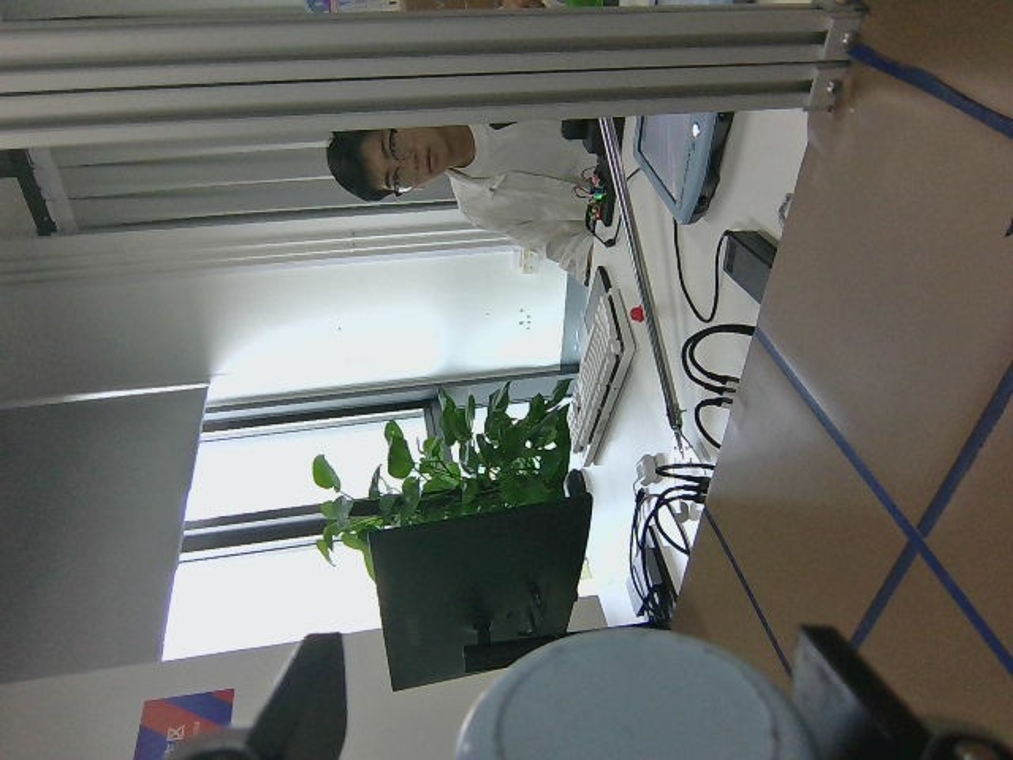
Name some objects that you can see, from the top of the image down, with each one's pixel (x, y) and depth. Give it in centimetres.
1. aluminum profile beam: [117, 81]; 39.6 cm
2. blue gray tablet device: [679, 155]; 89.0 cm
3. black power adapter: [749, 257]; 74.2 cm
4. white keyboard: [608, 352]; 122.9 cm
5. black cable: [717, 382]; 84.5 cm
6. metal rod: [673, 410]; 99.4 cm
7. black monitor: [458, 597]; 111.5 cm

